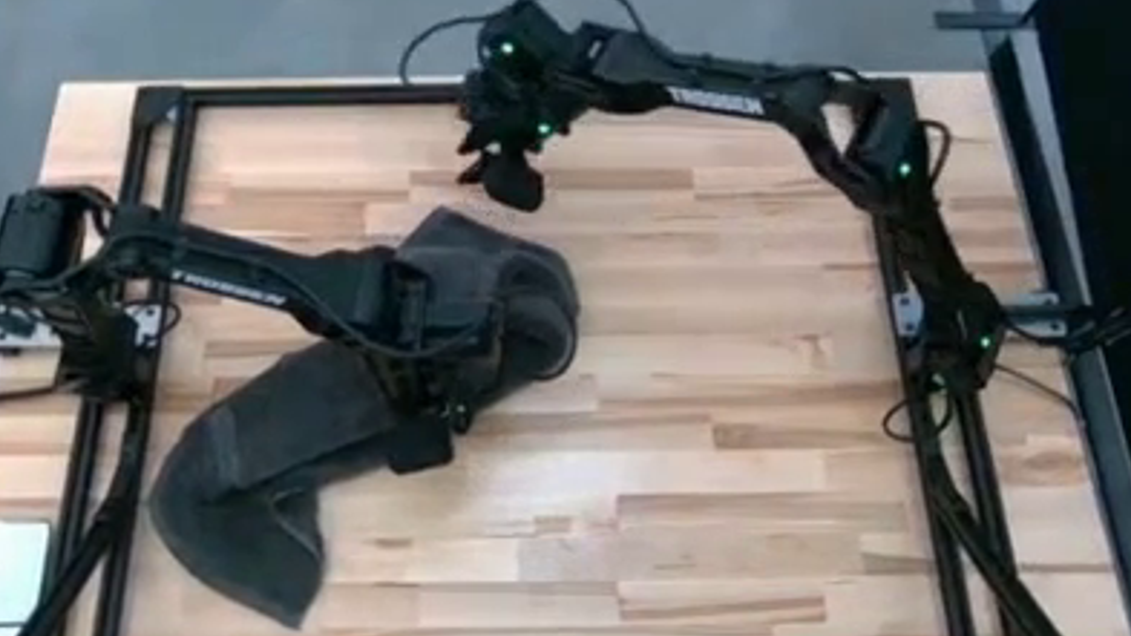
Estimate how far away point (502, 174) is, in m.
0.946
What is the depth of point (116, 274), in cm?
67.9
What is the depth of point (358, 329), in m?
0.737
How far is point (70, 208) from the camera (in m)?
0.699
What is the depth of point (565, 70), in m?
0.889
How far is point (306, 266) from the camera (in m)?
0.729
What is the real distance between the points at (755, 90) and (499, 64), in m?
0.339
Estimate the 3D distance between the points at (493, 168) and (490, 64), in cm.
14.3
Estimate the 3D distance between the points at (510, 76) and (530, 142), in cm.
9.6
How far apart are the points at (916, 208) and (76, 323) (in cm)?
74.5
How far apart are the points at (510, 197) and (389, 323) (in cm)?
25.0
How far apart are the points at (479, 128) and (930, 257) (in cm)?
44.6
